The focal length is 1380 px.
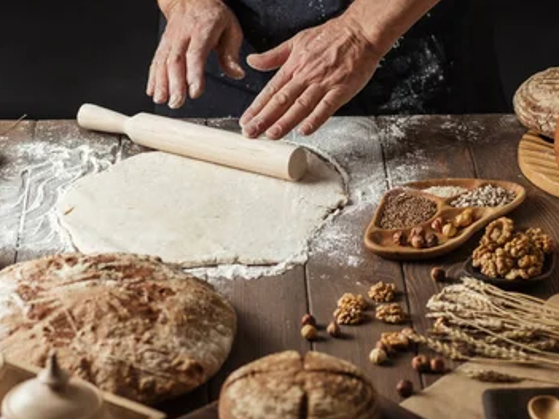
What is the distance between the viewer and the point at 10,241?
9.53 feet

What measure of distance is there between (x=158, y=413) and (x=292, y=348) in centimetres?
49

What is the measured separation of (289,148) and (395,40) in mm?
433

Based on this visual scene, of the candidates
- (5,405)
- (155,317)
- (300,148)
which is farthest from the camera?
(300,148)

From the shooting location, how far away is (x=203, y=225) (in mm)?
2936

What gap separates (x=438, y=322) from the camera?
100 inches

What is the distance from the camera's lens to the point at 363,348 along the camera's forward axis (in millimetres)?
2519

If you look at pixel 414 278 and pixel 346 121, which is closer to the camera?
pixel 414 278

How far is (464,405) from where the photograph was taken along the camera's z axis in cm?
233

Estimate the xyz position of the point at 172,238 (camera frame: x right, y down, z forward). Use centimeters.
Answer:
(-22, 6, 289)

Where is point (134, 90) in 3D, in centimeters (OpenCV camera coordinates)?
(-58, -48, 553)

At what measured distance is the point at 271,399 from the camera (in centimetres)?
207

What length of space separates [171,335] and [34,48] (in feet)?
11.5

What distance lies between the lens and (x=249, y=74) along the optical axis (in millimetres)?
3632

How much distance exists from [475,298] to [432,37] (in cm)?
121

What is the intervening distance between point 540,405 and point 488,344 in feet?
0.88

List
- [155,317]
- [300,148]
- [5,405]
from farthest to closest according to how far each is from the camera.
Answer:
[300,148]
[155,317]
[5,405]

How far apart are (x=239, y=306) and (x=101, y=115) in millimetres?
912

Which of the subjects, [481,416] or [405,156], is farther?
[405,156]

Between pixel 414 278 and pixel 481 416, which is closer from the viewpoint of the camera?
pixel 481 416

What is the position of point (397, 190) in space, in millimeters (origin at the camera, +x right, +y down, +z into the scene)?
(259, -42, 3040)

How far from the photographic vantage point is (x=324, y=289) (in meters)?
2.71

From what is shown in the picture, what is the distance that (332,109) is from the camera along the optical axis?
125 inches
